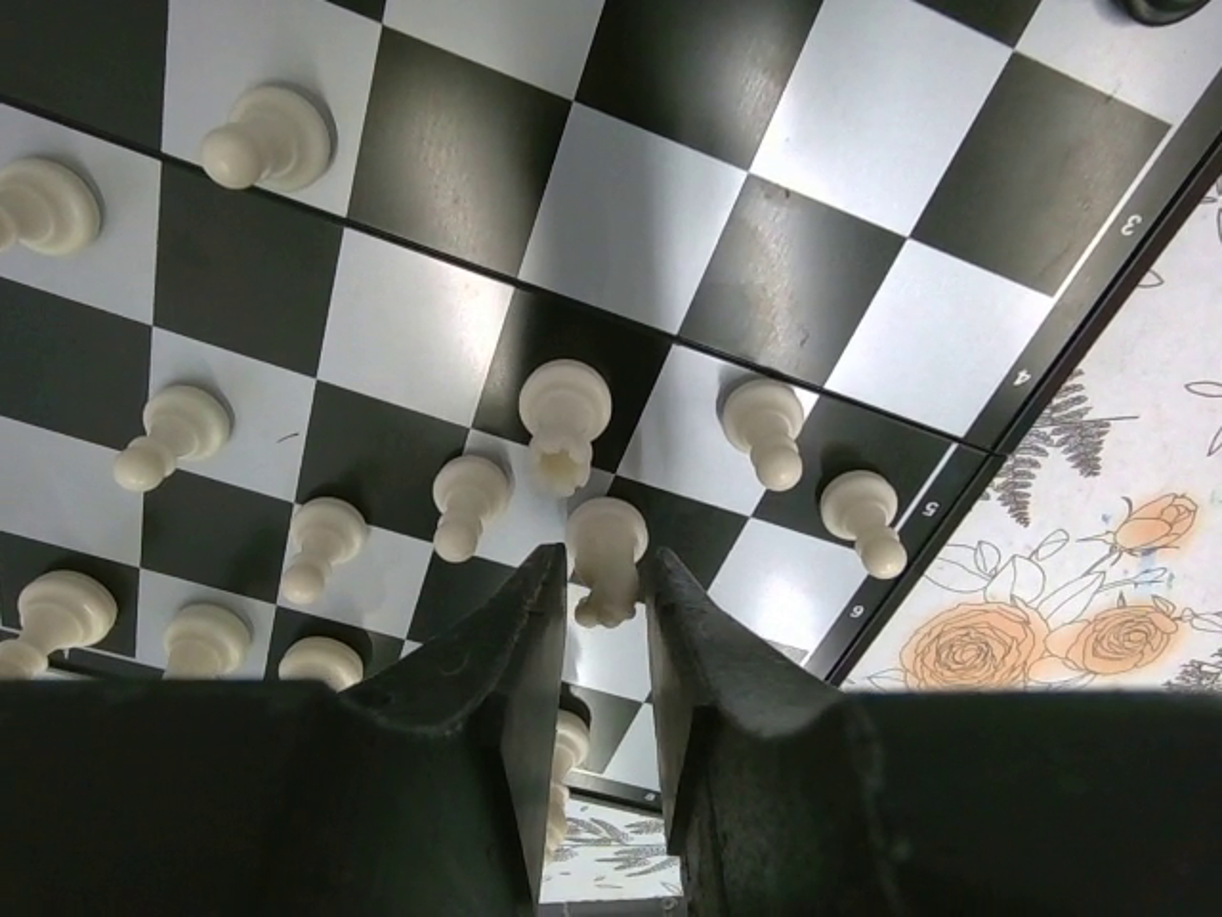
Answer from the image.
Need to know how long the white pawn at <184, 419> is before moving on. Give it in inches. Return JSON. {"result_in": 0.9}
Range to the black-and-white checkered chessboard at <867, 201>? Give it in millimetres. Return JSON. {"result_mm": 128}
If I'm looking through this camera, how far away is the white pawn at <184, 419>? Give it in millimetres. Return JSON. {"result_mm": 143}
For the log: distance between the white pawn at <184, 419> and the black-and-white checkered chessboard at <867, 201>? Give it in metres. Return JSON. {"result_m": 0.133}
